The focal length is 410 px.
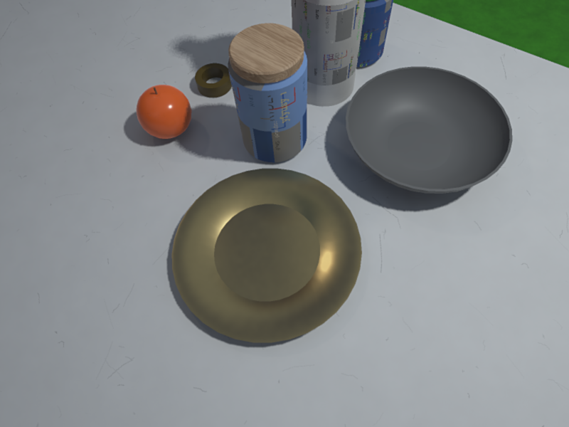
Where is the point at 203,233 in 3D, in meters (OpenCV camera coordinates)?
(-0.096, 0.024, 0.486)

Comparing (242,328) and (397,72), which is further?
(397,72)

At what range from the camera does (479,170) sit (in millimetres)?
498

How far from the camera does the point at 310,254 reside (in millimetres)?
474

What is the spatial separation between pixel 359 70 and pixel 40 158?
46.9 centimetres

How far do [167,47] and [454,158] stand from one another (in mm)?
471

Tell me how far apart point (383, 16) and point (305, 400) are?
1.584 ft

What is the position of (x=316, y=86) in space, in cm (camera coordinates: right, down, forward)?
(4.3, -17.1, 55.9)

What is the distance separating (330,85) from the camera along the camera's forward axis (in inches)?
21.81

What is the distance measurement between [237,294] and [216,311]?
3.0cm

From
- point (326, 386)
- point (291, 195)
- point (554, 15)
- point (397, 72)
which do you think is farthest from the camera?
point (554, 15)

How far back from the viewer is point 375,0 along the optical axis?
53.0 cm

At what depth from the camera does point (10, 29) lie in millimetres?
706

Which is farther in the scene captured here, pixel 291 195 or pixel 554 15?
pixel 554 15

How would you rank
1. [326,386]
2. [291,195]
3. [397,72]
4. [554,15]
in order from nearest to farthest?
[326,386] < [291,195] < [397,72] < [554,15]

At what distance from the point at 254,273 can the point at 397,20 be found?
485 millimetres

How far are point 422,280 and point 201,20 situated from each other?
54.7 cm

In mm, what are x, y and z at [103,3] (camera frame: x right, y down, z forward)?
(-319, -371, 731)

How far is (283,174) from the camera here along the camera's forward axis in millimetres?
518

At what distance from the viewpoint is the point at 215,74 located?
621 millimetres

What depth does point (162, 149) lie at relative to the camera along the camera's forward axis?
56.3cm

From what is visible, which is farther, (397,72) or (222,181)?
(397,72)

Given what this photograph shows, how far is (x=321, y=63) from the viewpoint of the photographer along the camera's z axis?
1.718 feet
